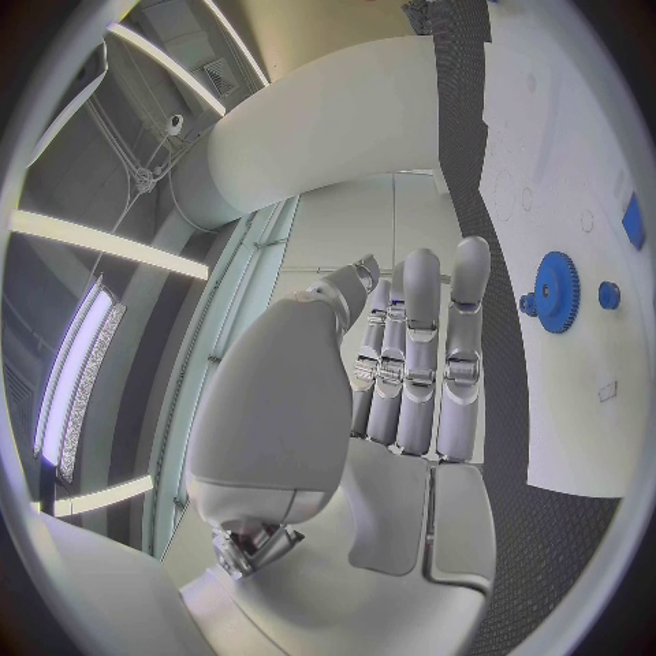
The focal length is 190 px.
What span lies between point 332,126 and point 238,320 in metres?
1.39

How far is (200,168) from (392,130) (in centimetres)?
128.7

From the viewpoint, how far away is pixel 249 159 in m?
0.92

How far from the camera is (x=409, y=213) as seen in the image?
3.733 ft

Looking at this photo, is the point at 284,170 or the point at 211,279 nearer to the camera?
the point at 284,170

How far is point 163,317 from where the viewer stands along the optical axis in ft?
3.50

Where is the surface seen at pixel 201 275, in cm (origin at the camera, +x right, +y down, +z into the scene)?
(-94.3, -31.7, 113.7)

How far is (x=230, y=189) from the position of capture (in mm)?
1112

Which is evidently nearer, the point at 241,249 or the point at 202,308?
the point at 202,308

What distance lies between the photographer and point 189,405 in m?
1.10

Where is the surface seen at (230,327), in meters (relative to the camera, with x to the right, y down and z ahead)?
(-0.907, -0.019, 1.523)

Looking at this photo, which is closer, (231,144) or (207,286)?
(231,144)

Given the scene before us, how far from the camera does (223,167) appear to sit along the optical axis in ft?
3.14

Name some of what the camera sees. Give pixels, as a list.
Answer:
- blue gear (556, 290)
- white board (574, 179)

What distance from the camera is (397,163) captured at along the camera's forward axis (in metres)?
0.85

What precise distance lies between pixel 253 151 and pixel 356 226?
2.595ft

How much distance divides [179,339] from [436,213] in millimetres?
1937

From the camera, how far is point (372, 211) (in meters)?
1.24
